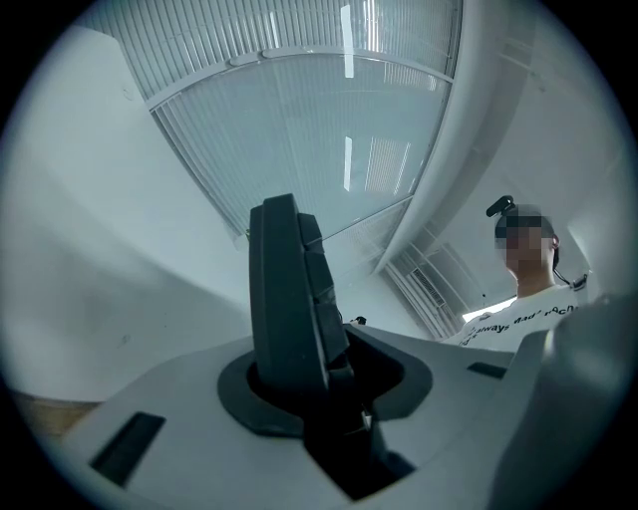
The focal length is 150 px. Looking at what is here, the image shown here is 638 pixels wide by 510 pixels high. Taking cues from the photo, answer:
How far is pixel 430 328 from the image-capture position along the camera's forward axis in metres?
2.568

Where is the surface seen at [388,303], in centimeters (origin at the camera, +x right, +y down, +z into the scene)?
(153.4, 113.9, 311.4)

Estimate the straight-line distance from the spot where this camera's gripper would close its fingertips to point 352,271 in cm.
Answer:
222.2

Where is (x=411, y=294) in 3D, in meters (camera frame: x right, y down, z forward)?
(1.889, 0.865, 2.780)

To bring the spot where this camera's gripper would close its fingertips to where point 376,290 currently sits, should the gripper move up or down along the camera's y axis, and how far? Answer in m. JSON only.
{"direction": "down", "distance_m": 0.801}

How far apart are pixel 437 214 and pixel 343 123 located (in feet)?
8.067

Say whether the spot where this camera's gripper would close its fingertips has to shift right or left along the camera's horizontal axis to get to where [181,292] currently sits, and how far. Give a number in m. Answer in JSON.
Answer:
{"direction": "left", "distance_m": 0.275}

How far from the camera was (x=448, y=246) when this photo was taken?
2.163 meters

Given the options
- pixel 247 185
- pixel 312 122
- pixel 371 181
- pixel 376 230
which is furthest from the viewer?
pixel 376 230

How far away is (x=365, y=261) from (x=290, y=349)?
7.402ft

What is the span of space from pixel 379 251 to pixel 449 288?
1.855 m

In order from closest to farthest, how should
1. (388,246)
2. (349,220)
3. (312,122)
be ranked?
(312,122) < (349,220) < (388,246)

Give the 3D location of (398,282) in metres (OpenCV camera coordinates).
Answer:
(1.692, 0.643, 3.006)

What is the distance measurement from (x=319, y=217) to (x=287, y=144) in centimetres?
49.6

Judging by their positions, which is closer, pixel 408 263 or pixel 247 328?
pixel 247 328

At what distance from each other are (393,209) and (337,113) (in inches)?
41.68

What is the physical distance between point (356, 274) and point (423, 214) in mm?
1414

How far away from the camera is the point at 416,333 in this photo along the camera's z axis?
9.202 feet

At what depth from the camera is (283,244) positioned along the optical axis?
0.257ft

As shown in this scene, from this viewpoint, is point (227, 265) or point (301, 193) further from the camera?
point (301, 193)

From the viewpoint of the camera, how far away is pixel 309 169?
64.0 cm

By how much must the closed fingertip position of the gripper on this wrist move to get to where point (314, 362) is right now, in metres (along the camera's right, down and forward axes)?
(-0.010, -0.009, -0.057)

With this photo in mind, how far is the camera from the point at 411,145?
771 mm

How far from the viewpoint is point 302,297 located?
0.217ft

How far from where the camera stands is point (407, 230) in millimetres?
1978

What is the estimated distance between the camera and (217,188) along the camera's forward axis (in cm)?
49.5

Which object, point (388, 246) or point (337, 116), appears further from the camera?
point (388, 246)
